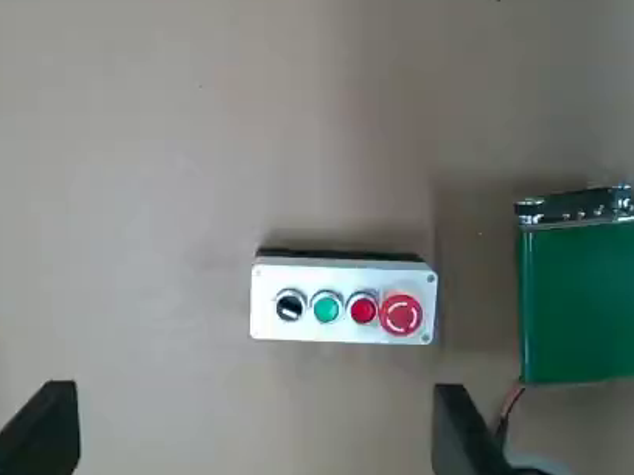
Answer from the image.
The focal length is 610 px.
end effector lateral offset to the control box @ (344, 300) (millimetres; count right as positive) = 49
